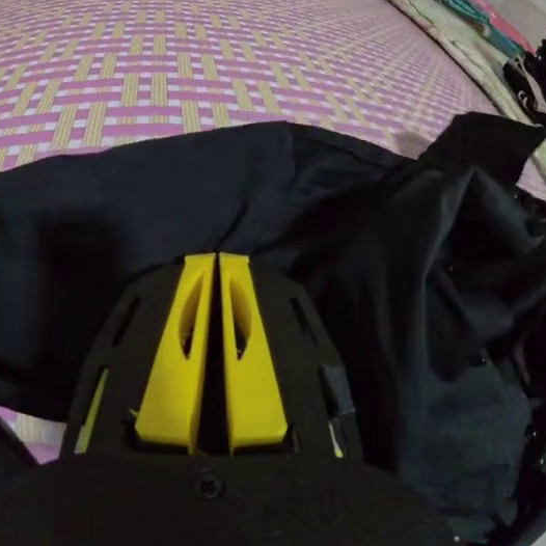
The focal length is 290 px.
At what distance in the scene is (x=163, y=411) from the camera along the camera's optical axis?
0.205 feet

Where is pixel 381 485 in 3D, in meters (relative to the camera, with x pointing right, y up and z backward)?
(0.024, -0.044, -0.051)

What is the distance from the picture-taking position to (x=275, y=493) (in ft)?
0.154

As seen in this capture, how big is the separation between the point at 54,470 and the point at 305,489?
5.0cm

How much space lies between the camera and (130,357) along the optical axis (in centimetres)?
7.3

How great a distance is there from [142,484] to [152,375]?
1.19 inches

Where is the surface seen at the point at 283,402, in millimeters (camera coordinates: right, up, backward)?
(4, -33, -71)

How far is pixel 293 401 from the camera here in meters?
0.071

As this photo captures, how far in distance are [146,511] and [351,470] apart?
41mm

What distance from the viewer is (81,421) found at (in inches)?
2.20

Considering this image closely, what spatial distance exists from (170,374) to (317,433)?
0.040 metres

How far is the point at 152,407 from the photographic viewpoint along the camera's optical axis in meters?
0.063

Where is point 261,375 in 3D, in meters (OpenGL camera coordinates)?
(-0.003, -0.027, -0.076)

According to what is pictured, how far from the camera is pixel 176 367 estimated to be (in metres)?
0.073

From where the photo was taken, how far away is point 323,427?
0.066 metres

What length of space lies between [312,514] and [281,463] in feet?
0.040

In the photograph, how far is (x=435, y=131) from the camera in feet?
1.201
